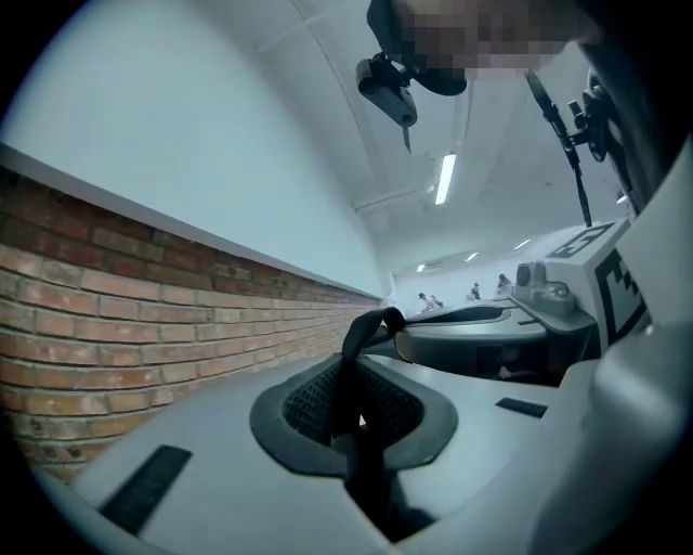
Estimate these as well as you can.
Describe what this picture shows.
A fisheye view shows a pale surface with a dark-rimmed opening and a black strap, beside a partly brick wall in a white-ceilinged room with a few people far off.

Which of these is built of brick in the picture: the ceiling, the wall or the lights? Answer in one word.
Wall

the spot at (481,268) vs the strap at (367,331), which is further away
the spot at (481,268)

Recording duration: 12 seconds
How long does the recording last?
The recording lasts 12 seconds.

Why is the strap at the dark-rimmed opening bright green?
It isn't green; it's black.

